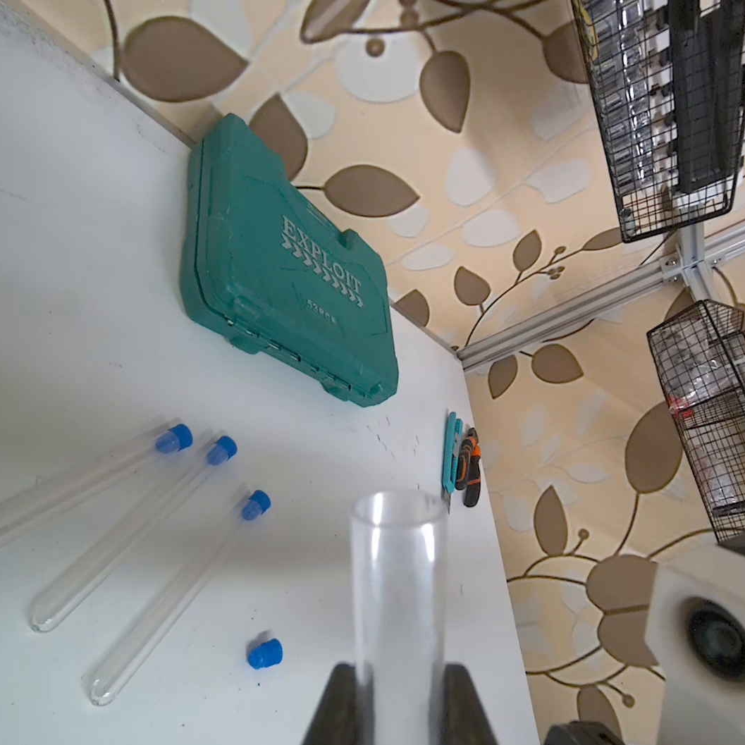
**Which edge of the blue stopper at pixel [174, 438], left or right as the camera sees it, should a person grab to hold it at the end farthest from the gripper?**
left

**Would moving the gripper right in the camera's view bring it closer to the blue stopper?**
no

